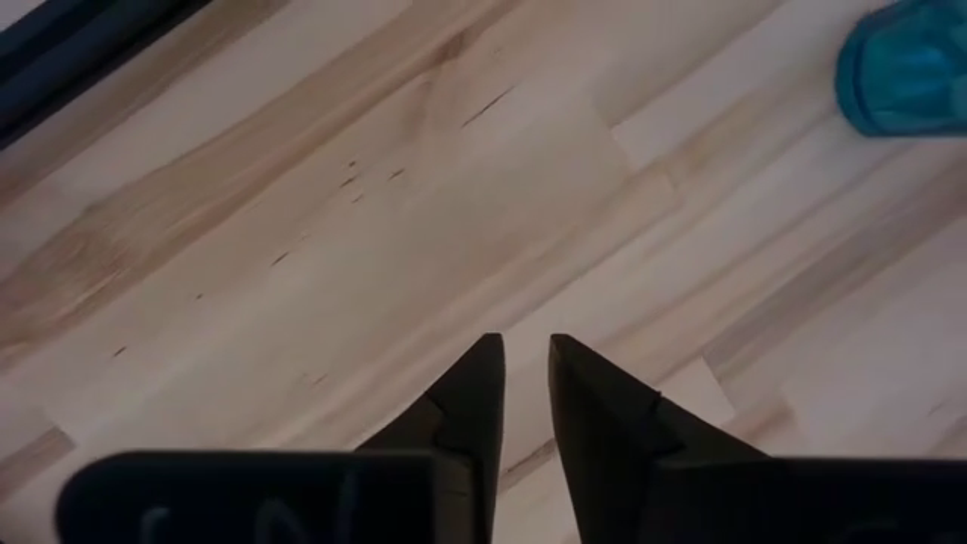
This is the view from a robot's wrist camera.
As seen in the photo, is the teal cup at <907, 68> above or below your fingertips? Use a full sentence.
In the photo, the teal cup at <907, 68> is above the fingertips.

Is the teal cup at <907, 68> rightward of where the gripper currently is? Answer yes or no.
Yes.

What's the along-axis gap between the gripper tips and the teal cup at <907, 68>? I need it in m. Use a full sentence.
The remaining forward travel before the fingers are even with the teal cup at <907, 68> is 0.129 meters.

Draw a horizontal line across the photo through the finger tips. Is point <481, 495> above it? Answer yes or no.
No.

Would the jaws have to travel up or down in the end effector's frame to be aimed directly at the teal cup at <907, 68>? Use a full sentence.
For pointing at the teal cup at <907, 68>, the required vertical shift in the gripper's frame is up.

